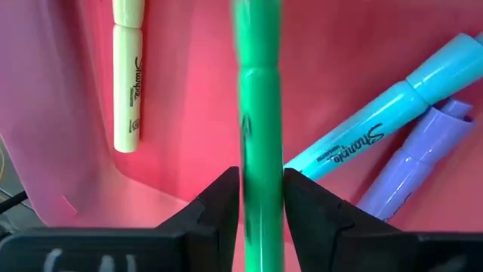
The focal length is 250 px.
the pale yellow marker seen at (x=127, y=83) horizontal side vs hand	Left.
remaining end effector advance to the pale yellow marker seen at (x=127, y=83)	6.4 cm.
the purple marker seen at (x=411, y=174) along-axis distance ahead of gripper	0.9 cm.
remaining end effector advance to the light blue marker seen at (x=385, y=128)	0.7 cm.
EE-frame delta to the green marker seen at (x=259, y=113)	Left by 0.4 cm / up by 3.3 cm / back by 0.9 cm.
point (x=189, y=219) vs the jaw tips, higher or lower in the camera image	Lower.
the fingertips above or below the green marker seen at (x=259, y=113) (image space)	Below.
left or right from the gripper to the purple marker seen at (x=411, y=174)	Right.
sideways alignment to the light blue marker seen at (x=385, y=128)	Right by 5.3 cm.
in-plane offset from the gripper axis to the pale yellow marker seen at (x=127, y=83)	Left by 8.5 cm / up by 3.5 cm.
